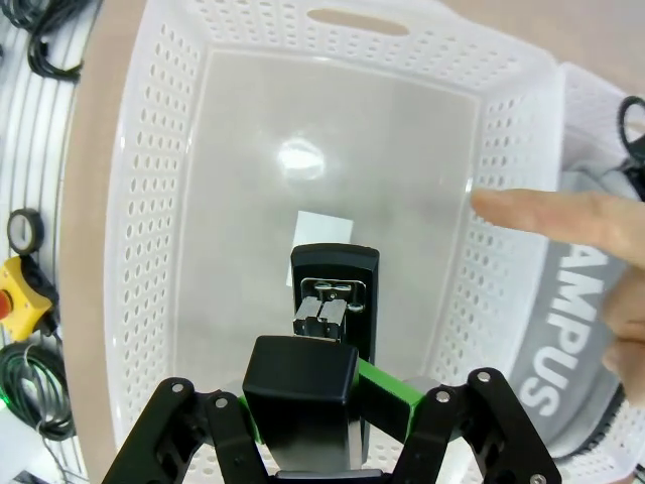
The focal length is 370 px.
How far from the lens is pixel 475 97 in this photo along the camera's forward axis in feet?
0.707

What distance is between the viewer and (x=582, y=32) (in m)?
0.210

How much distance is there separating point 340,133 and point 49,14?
421 mm

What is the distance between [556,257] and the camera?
9.00 inches

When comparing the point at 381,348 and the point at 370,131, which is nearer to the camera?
the point at 370,131

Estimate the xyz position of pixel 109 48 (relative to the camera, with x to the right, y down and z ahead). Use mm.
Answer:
(-156, -146, 207)

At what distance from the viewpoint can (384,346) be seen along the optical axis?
9.77 inches

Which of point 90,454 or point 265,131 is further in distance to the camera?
point 90,454

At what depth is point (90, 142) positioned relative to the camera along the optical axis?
220 millimetres

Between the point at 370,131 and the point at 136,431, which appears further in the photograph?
the point at 370,131

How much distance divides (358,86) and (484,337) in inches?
6.70

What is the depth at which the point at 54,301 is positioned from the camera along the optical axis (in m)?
0.371

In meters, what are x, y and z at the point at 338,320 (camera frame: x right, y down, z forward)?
(0.005, 0.022, 0.112)

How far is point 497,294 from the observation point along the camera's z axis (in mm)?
189

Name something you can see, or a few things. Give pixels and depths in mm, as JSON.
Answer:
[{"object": "grey pouch", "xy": [564, 334], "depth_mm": 206}, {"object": "stapler", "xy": [336, 277], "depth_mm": 124}]

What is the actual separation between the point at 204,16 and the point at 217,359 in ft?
0.731

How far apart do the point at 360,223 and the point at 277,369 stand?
0.510 feet

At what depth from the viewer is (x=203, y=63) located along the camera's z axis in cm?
20.6
